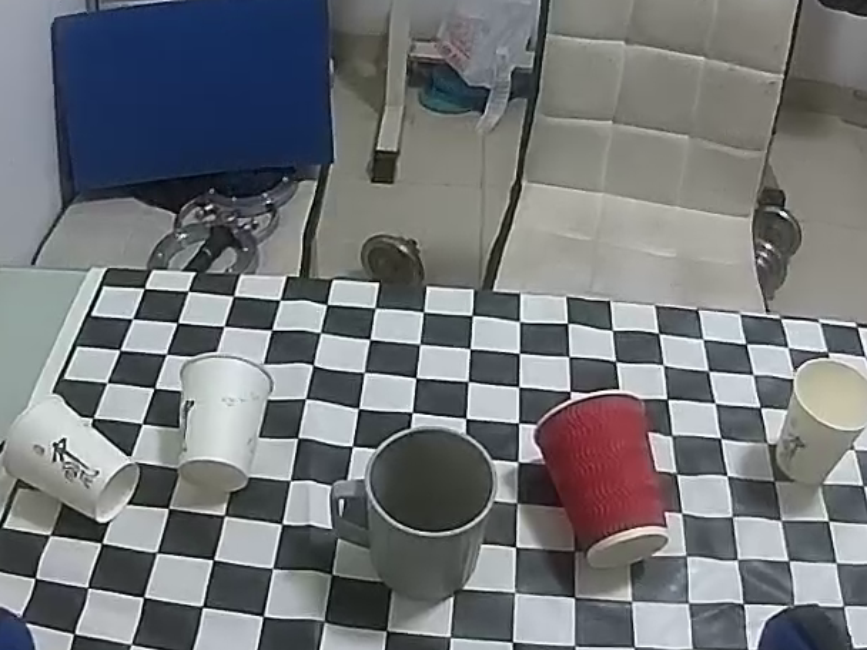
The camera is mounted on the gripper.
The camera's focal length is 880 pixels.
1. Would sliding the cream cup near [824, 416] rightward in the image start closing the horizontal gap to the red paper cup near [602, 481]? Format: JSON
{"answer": "no"}
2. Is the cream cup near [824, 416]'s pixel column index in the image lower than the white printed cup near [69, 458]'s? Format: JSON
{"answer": "no"}
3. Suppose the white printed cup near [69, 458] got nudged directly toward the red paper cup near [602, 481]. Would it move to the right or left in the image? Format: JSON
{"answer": "right"}
